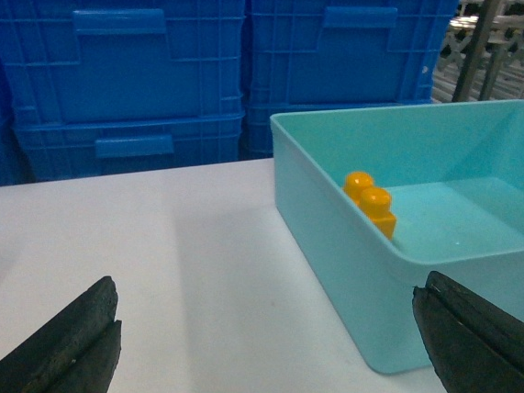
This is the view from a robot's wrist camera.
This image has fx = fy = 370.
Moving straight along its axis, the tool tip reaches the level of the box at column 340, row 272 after 5.0 inches.
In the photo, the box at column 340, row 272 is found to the right of the gripper.
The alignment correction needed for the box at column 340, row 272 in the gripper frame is 2.5 inches to the right and 4.4 inches down.
